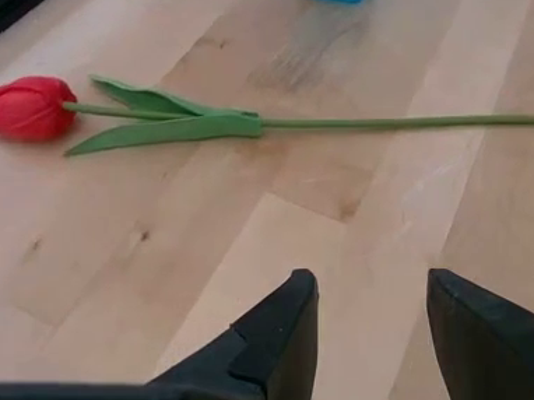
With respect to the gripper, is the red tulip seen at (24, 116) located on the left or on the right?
The red tulip seen at (24, 116)? left.
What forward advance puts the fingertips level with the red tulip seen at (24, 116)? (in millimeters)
Around 135 mm to go.
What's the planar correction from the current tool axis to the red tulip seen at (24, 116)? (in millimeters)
It's 167 mm left and 26 mm up.
